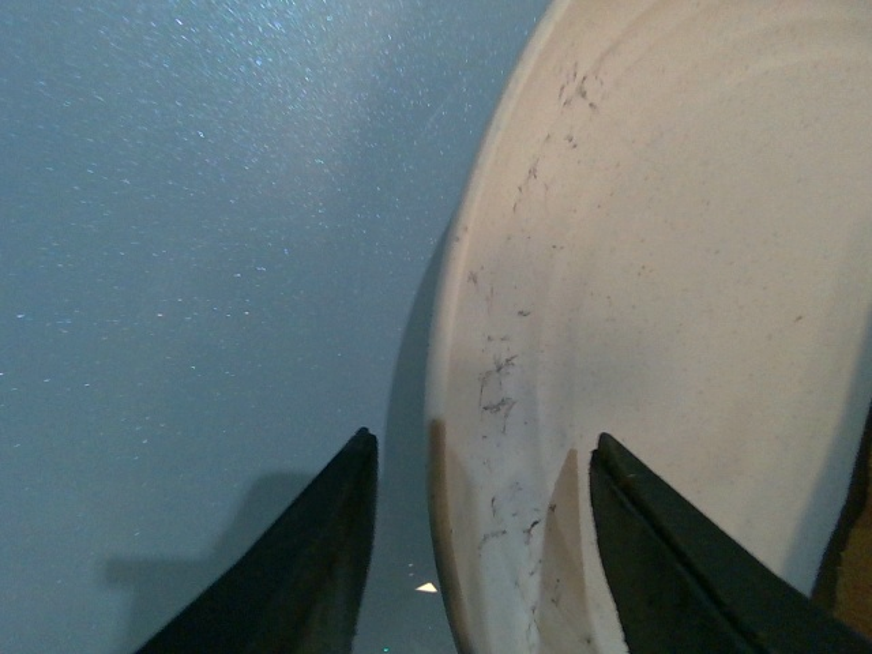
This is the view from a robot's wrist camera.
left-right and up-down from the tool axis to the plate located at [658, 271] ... right by 40 mm / up by 22 mm
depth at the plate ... 119 mm
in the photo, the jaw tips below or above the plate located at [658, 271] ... below
